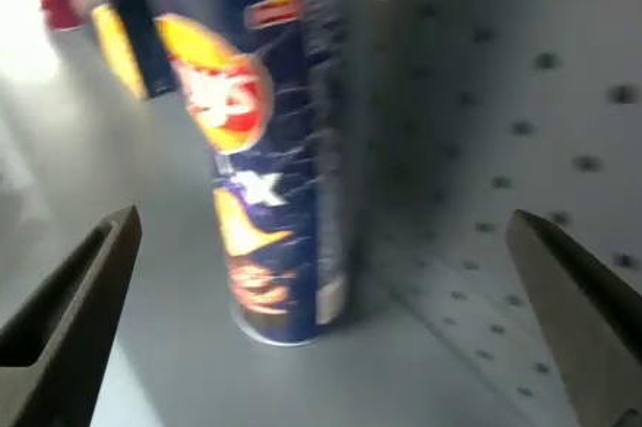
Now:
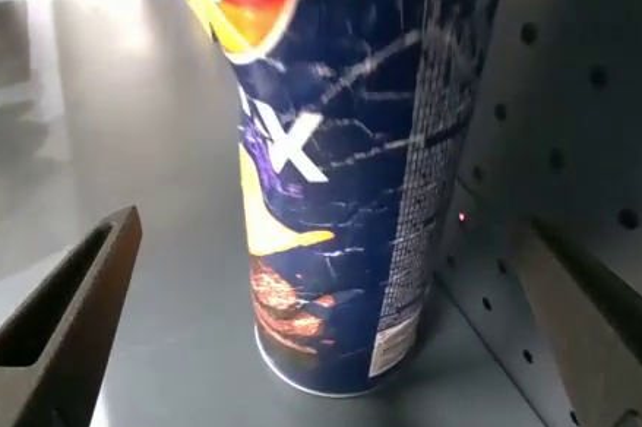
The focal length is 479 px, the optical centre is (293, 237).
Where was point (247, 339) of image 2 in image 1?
[232, 322]
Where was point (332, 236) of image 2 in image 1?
[290, 232]
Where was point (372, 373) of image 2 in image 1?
[319, 323]
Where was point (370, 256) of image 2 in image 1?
[314, 241]
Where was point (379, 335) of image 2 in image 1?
[319, 293]
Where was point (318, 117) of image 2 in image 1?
[276, 174]
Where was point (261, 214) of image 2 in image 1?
[240, 227]
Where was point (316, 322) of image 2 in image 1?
[284, 290]
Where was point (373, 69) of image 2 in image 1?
[299, 150]
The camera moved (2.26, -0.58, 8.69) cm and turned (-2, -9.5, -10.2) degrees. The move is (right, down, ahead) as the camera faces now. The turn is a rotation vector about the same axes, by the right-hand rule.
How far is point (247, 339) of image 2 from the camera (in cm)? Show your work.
Same point in image 1: (232, 322)
Lens distortion: small
Corrected for the turn = (232, 322) rotated by (2, 9.5, 10.2) degrees = (299, 299)
Shift in x = 299 − 247 = 52 px
Pixels from centre = 299 − 293 = 6 px
Depth = (focal length × move right − pixels from centre × move ahead) / shift = (479 × 2.26 − 6 × 8.69) / 52 = (1082.54 − 52.14) / 52 = 1030.4 / 52 = 19.8 cm
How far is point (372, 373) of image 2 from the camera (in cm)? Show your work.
Same point in image 1: (319, 323)
Lens distortion: small
Corrected for the turn = (319, 323) rotated by (2, 9.5, 10.2) degrees = (385, 318)
Shift in y = 318 − 373 = -55 px
Pixels from centre = 318 − 237 = 81 px
Depth = (focal length × move down − pixels from centre × move ahead) / shift = (479 × (-0.58) − 81 × 8.69) / (-55) = (-277.82 − 703.89) / (-55) = -981.71 / (-55) = 17.8 cm
